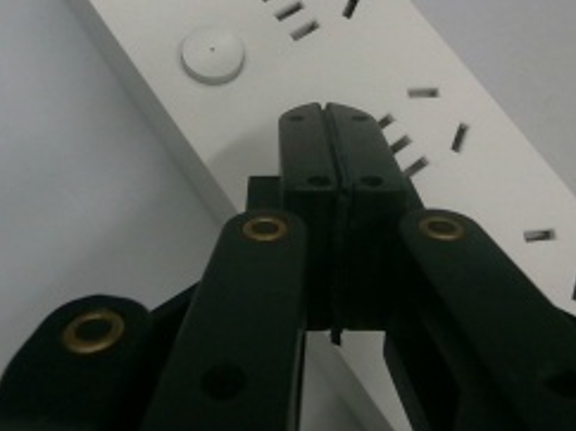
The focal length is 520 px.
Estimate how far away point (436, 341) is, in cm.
6.5
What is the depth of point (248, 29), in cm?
12.5
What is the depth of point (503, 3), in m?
0.174
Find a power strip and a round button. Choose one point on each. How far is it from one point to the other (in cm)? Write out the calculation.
Power strip: at (282, 17), depth ≈ 12.9 cm
Round button: at (213, 53), depth ≈ 12.1 cm
Offset across the image ≈ 1.9 cm
Depth offset = 12.9 - 12.1 = 0.8 cm
Distance = sqrt(offset across the image^2 + depth offset^2) = sqrt(1.9^2 + 0.8^2) = 2.1 cm
